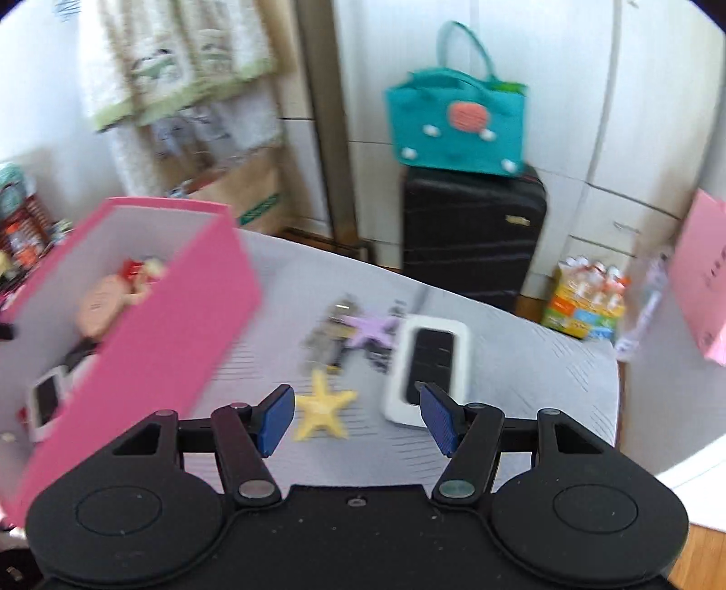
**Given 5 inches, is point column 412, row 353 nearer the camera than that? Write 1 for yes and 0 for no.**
0

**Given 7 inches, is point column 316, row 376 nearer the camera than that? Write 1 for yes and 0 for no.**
0

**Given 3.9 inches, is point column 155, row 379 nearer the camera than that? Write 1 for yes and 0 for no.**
0

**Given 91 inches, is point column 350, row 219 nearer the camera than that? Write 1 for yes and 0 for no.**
1

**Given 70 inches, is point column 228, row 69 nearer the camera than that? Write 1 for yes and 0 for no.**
1

